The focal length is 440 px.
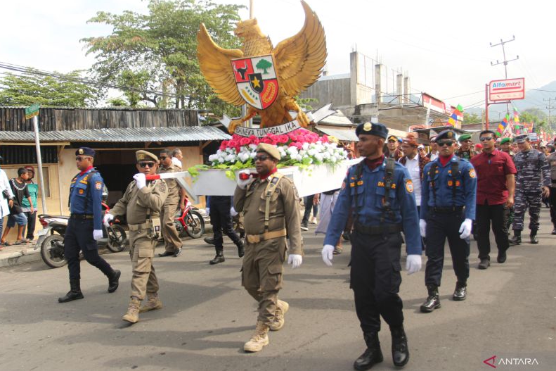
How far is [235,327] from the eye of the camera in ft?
14.3

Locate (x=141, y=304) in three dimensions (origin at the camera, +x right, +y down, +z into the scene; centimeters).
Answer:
(-161, 140, 513)

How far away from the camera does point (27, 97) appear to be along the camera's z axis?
20.8 meters

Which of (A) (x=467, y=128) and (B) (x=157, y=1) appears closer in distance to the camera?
(B) (x=157, y=1)

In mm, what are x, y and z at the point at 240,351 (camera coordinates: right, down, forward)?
(-323, 1440, 3786)

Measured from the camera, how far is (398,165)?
3.48m

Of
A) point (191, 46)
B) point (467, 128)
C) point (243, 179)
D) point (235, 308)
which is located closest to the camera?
point (243, 179)

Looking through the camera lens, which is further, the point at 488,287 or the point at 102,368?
the point at 488,287

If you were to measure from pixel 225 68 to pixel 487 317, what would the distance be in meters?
4.37

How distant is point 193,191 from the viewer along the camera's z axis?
538 centimetres

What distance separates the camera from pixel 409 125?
33.6m

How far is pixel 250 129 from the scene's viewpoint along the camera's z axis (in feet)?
18.6

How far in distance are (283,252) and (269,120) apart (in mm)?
2436

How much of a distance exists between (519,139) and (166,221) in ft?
22.0

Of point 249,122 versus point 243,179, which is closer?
point 243,179

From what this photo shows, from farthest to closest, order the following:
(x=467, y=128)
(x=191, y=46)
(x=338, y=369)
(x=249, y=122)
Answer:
(x=467, y=128) > (x=191, y=46) > (x=249, y=122) > (x=338, y=369)

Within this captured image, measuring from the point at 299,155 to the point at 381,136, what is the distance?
1.83 m

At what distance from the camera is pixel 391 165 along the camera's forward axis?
342cm

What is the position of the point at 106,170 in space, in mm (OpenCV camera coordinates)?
(-5268, -454, 13386)

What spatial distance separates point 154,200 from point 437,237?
3.12 metres

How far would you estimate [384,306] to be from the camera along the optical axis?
3292 mm

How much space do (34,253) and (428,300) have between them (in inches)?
277

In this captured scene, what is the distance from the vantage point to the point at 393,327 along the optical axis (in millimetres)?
3380
